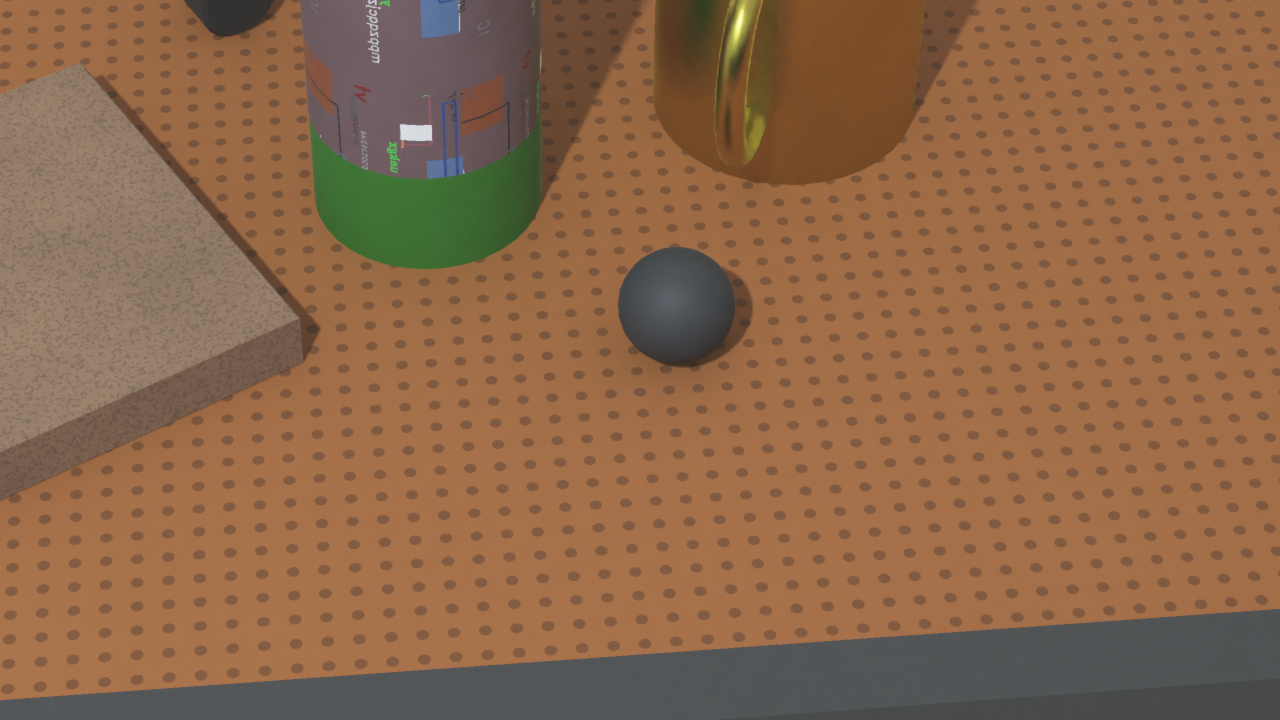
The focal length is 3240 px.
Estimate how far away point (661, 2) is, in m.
1.074
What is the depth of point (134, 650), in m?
0.944
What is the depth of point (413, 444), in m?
1.003
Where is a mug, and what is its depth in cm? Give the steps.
Position in the image: (786, 83)
Endpoints: (653, 92), (915, 92)
Size in the image = 915 - 653 = 262 px
Real size: about 8.9 cm
Depth = focal length * real size / size in the image = 3240 * 8.9 / 262 = 110.1 cm
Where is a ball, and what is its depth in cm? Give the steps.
Position in the image: (676, 305)
Endpoints: (618, 305), (734, 305)
Size in the image = 734 - 618 = 116 px
Real size: about 3.6 cm
Depth = focal length * real size / size in the image = 3240 * 3.6 / 116 = 100.6 cm
